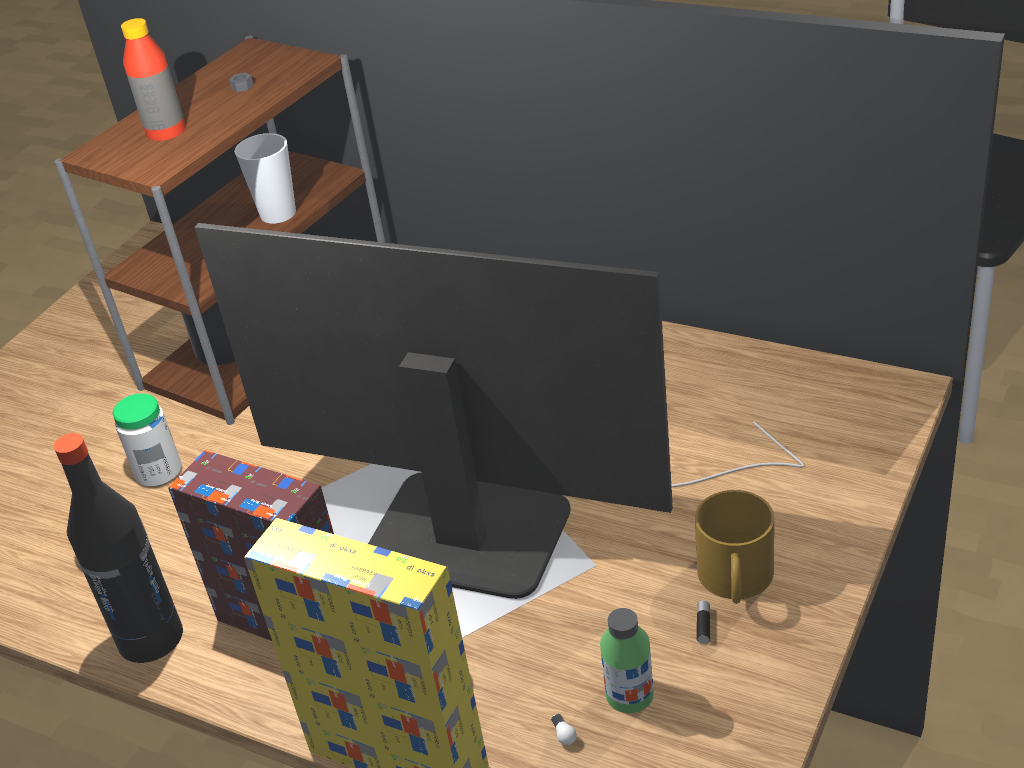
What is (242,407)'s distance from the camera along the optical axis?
6.241 feet

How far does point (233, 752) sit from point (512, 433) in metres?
1.169

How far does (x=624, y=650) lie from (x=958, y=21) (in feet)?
5.978

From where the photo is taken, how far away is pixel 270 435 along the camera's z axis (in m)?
1.671

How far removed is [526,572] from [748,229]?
21.69 inches

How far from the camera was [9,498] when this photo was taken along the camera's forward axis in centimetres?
182.0

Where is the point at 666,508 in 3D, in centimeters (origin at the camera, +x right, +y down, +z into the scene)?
(16.9, 13.6, 151.9)

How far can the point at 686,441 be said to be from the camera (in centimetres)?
175.5

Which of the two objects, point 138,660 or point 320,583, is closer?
point 320,583

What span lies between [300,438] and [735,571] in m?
0.538

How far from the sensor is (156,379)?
1960 mm

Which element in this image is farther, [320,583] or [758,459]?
[758,459]

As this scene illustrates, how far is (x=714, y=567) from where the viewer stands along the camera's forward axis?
152.5cm

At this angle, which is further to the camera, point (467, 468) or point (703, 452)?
point (703, 452)

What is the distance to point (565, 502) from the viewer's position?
5.510 feet

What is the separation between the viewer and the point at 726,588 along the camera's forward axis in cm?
153.7

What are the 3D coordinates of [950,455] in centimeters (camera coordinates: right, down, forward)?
(59.6, 9.7, 188.7)
